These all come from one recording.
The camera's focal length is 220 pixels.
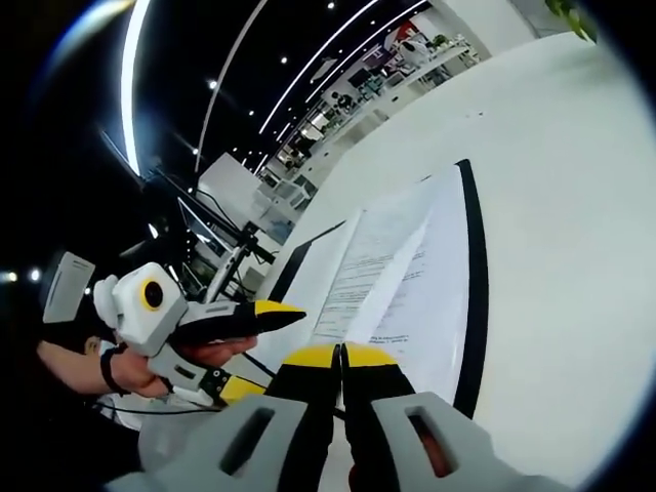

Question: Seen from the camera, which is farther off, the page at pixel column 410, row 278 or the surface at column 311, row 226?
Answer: The surface at column 311, row 226.

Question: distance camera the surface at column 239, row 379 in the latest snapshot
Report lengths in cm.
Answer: 12.4 cm.

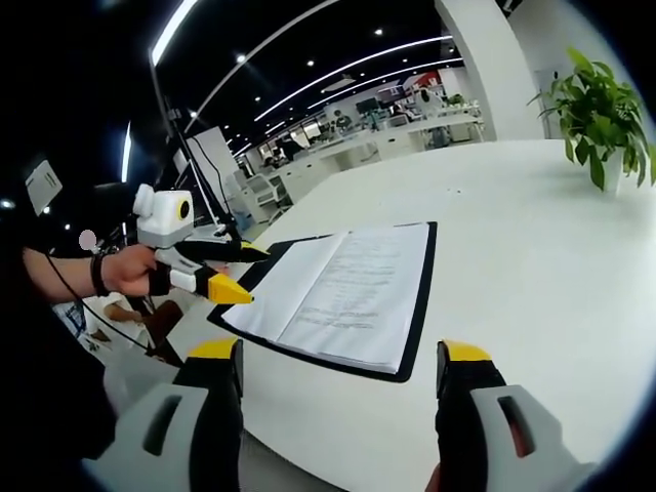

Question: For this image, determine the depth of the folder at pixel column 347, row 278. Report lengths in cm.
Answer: 36.2 cm.

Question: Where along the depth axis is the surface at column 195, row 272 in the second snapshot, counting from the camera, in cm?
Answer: 19.4 cm.

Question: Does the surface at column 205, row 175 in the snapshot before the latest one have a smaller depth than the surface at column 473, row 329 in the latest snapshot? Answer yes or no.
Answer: No.

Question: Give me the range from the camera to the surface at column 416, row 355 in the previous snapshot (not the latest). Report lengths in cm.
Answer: 13.5 cm.

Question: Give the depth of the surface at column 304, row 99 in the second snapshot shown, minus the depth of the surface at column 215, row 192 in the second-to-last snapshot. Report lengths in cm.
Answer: 84.9 cm.

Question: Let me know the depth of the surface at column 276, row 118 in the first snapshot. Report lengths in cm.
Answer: 479.0 cm.

